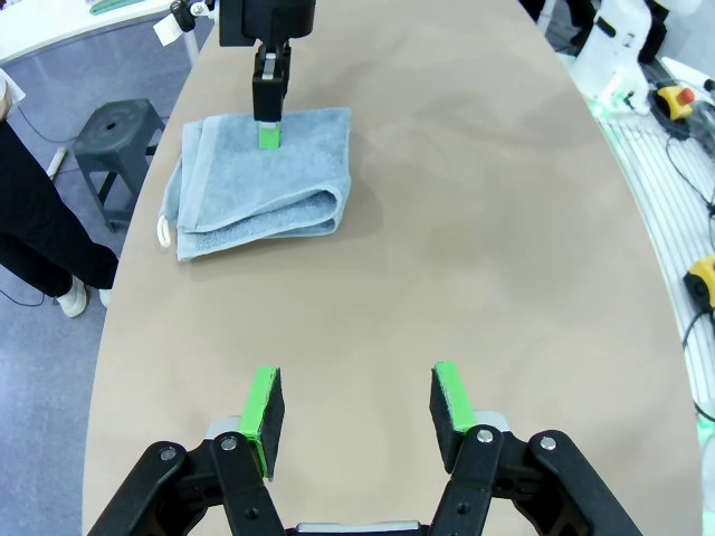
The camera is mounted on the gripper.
Which is at less depth: the spot at <22, 414> or the spot at <526, 422>? Answer: The spot at <526, 422>
Which is at less depth: the spot at <43, 373> or the spot at <178, 347>? Answer: The spot at <178, 347>
Which is at less depth: the spot at <383, 479> or the spot at <397, 266>? Answer: The spot at <383, 479>
Guess how far the spot at <59, 118> is from the lens. In centimetres, please. No need to be exact. Say it as you would aloud. Answer: One hundred seventy-seven centimetres
